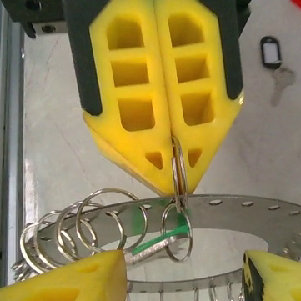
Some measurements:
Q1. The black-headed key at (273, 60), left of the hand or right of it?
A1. right

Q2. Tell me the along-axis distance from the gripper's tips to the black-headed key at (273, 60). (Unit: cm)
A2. 29.6 cm

